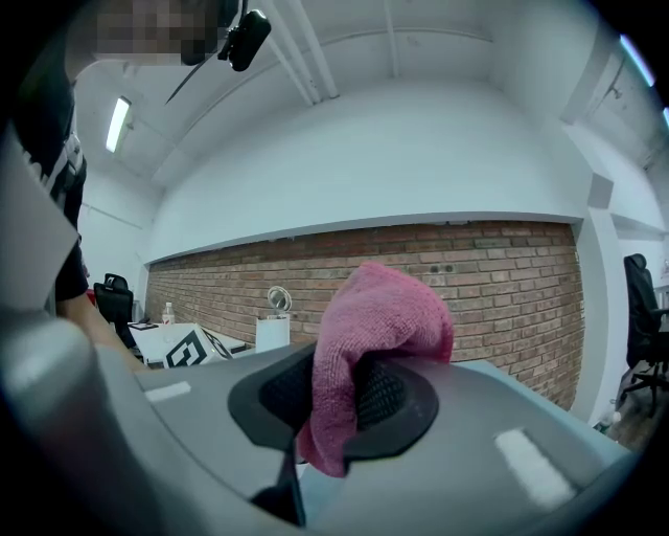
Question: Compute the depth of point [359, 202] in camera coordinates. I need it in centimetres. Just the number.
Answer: 72.5

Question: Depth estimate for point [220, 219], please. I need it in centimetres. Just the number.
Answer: 105.9

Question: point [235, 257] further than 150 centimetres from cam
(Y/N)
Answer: N

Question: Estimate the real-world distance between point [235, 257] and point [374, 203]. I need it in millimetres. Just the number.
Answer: 1056

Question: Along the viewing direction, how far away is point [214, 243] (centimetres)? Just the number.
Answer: 101.4

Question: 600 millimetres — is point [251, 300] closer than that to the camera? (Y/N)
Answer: N

